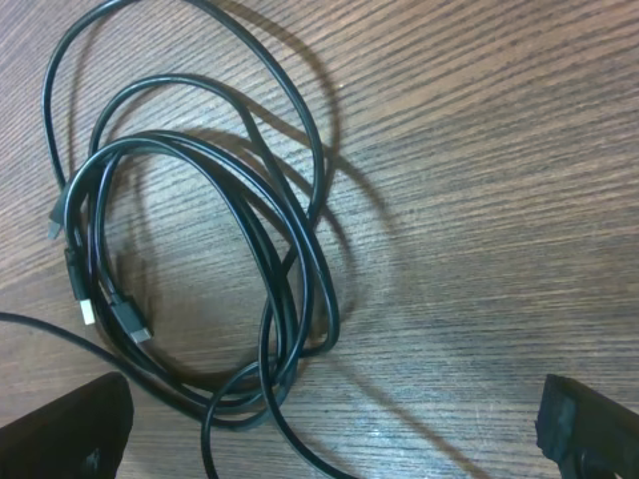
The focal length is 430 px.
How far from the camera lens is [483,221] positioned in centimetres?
11.7

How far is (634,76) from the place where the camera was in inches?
3.70

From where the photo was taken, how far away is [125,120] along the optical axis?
183 mm

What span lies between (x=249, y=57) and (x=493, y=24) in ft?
0.257

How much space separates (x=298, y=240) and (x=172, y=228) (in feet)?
0.217

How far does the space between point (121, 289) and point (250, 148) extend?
100mm

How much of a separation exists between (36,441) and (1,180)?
225 mm

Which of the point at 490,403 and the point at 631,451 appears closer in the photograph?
the point at 631,451

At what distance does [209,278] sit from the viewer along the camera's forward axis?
0.175 meters

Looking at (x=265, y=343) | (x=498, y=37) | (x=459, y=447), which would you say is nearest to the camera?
(x=498, y=37)

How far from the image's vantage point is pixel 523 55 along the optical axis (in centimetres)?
10.5

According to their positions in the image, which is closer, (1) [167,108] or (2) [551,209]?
(2) [551,209]

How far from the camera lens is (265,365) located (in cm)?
15.2

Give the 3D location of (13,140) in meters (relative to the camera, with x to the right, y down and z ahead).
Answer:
(-0.156, -0.051, 0.228)

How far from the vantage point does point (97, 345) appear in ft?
0.734

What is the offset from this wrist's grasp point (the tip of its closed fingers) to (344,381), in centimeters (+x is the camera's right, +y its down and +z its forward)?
(0.4, 1.5, 5.6)

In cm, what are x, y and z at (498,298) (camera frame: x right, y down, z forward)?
(5.0, 1.7, 11.9)

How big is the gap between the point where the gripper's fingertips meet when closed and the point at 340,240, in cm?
5.8

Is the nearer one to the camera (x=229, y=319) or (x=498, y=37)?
(x=498, y=37)

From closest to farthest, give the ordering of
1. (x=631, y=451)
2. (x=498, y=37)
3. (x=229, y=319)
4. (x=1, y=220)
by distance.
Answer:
(x=631, y=451) < (x=498, y=37) < (x=229, y=319) < (x=1, y=220)

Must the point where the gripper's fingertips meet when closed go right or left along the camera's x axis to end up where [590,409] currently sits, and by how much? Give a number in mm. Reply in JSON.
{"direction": "right", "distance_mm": 45}

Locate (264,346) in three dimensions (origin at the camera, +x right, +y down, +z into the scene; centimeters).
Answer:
(-1.9, 3.8, 15.3)

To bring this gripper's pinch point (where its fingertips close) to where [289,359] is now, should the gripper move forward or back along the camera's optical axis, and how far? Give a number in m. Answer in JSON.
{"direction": "forward", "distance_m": 0.053}

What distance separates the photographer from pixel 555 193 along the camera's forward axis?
0.107m

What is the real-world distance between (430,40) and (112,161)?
13.5cm

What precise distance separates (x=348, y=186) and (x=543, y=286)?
63 millimetres

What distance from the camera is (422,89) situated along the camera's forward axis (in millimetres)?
119
